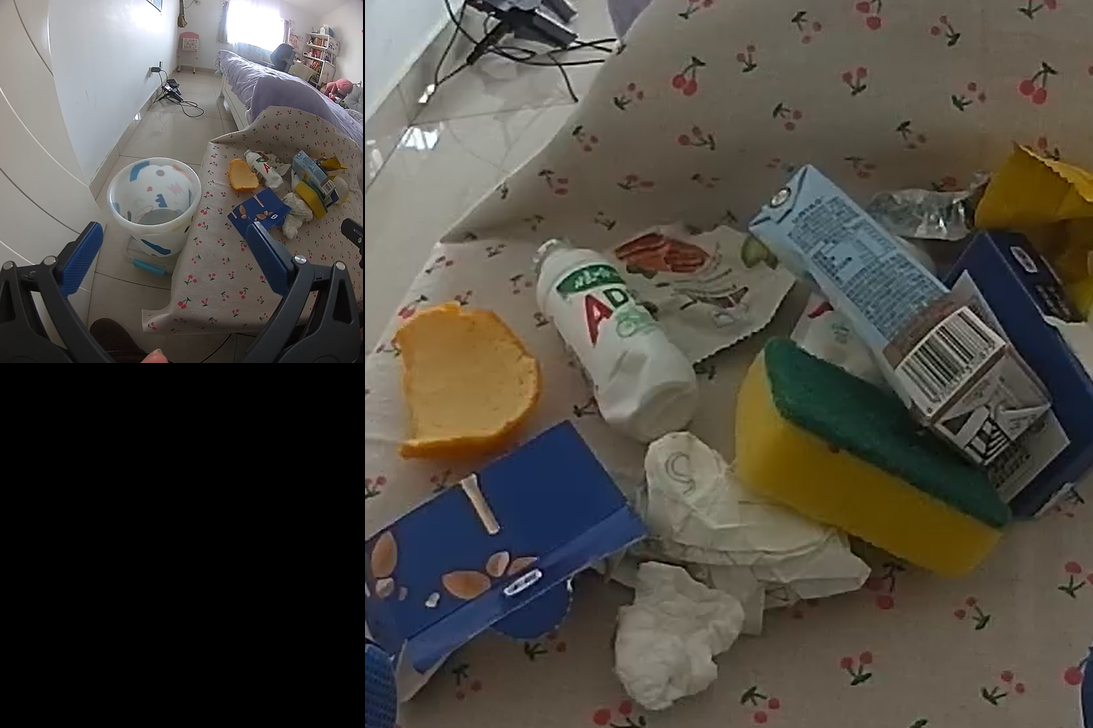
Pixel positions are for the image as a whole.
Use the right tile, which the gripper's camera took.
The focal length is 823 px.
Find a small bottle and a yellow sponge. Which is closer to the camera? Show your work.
Small bottle: at (613, 336), depth ≈ 31.9 cm
Yellow sponge: at (860, 470), depth ≈ 23.6 cm
Comparison: 23.6 < 31.9
Closer: yellow sponge
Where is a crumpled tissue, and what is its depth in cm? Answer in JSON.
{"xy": [673, 629], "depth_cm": 25.1}
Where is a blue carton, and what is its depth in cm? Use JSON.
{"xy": [500, 536], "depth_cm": 27.1}
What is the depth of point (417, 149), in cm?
121.9
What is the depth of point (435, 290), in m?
0.40
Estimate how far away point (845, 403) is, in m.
0.25
